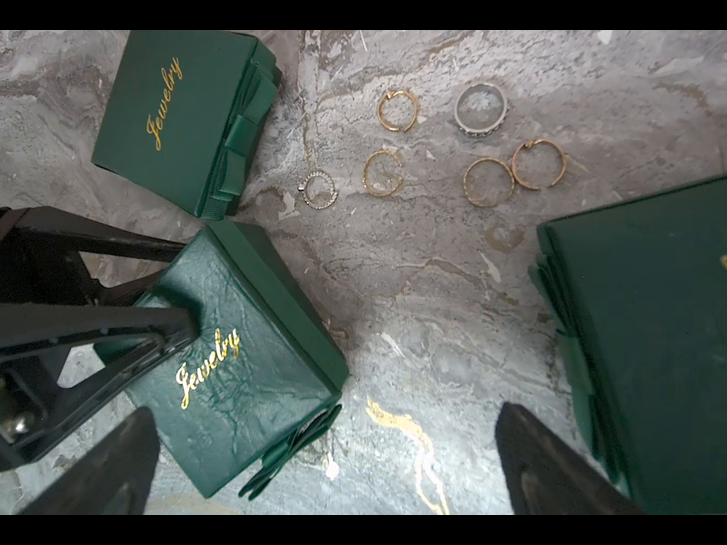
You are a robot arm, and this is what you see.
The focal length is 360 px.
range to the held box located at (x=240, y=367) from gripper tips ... 6.5 cm
